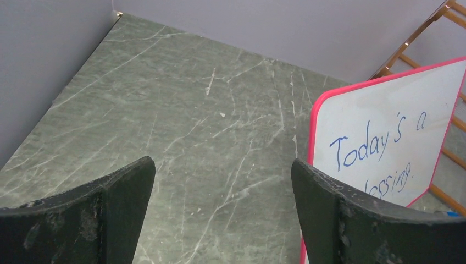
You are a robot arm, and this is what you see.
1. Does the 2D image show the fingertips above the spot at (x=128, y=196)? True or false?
True
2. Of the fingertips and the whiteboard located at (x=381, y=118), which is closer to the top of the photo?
The whiteboard located at (x=381, y=118)
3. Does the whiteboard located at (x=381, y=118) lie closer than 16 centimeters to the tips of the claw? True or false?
False
